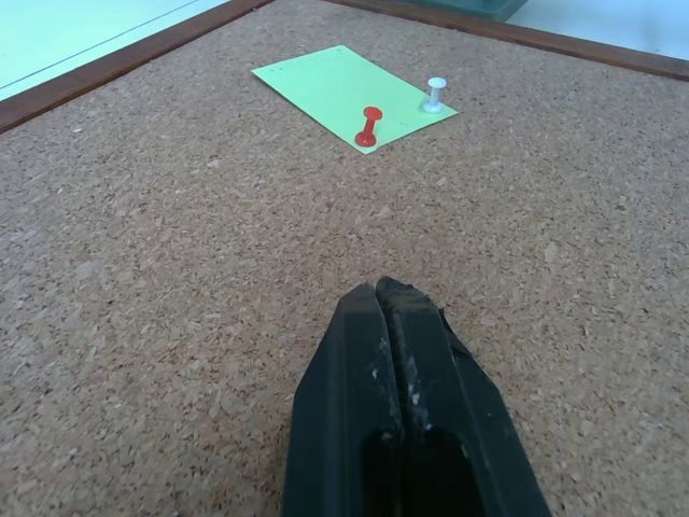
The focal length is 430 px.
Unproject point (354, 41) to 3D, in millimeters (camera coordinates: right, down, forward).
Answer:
(5, -112, 212)

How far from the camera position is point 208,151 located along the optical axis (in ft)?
0.486

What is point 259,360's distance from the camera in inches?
3.79

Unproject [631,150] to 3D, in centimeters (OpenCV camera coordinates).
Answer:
(10.6, -4.2, 15.4)

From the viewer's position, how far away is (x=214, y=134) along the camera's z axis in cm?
15.5

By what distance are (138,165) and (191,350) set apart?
78 millimetres

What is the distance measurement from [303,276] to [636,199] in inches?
4.38

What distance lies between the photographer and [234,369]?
3.72 inches

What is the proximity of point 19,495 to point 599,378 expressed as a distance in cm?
12.0

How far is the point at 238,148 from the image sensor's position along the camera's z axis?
15.0 centimetres

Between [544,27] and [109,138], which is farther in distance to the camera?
[544,27]

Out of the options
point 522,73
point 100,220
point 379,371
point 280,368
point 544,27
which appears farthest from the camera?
point 544,27

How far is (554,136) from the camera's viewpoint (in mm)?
159

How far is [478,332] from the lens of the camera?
0.335 feet

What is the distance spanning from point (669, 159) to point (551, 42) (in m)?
0.099

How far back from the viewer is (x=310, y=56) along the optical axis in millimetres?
199

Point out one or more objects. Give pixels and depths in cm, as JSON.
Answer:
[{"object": "white pin", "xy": [436, 96], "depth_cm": 16.4}, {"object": "red pin", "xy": [368, 128], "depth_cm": 15.0}]

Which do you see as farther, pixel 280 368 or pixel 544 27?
pixel 544 27
